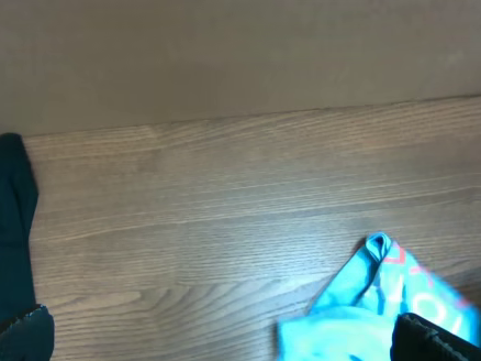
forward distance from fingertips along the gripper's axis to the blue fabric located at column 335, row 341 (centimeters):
23.1
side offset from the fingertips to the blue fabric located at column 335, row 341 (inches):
5.1 to the right
